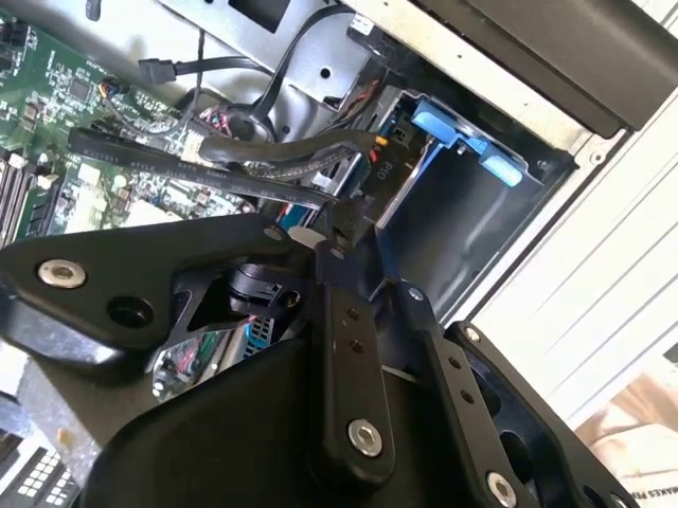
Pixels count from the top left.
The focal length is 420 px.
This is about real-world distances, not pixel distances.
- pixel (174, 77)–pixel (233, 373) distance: 23.0 cm
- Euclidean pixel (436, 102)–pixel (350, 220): 5.6 cm
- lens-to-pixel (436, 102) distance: 15.2 cm
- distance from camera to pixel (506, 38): 13.0 cm
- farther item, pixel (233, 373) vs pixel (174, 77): pixel (174, 77)
